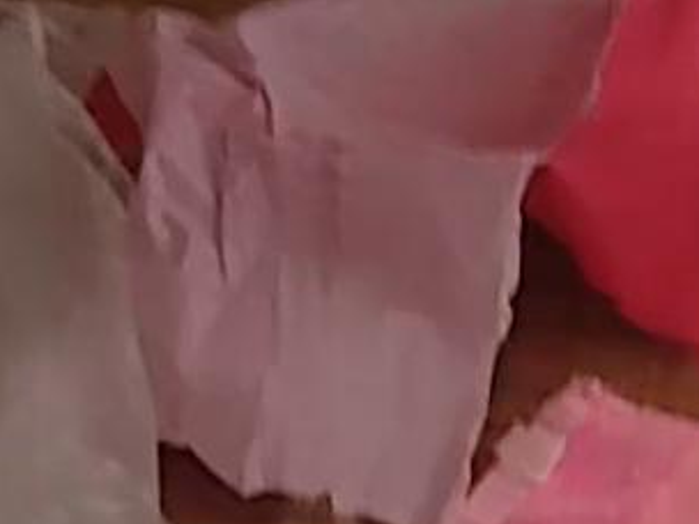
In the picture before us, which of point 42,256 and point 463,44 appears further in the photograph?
point 463,44

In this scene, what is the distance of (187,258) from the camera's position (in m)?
0.619

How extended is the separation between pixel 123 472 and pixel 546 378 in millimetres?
199

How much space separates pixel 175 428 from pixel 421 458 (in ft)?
0.330

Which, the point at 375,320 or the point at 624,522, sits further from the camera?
the point at 375,320

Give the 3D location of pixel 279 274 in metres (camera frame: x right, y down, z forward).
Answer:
(-0.030, 0.006, 0.622)

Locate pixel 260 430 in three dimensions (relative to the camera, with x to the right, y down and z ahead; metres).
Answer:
(-0.036, 0.068, 0.588)

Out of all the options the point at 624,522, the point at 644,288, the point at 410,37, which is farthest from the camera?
the point at 410,37

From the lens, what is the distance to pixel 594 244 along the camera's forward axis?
61.7 cm

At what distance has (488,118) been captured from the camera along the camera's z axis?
69.0 centimetres

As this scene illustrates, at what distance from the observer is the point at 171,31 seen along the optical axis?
2.197 feet

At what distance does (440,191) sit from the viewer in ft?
1.995

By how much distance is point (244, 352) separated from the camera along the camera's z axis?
1.983ft

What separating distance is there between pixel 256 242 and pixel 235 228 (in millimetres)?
11

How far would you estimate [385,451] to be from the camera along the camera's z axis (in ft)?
1.953

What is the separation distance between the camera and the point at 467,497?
1.895 feet

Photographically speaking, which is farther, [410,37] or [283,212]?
[410,37]

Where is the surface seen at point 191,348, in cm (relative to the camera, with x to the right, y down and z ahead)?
(-6.5, 3.6, 60.1)

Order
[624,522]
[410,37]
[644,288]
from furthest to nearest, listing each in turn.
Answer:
[410,37] > [644,288] > [624,522]

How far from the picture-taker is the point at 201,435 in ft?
1.905

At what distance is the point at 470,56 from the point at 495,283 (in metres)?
0.147

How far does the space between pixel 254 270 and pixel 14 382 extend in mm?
136

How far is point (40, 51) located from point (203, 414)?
7.48 inches
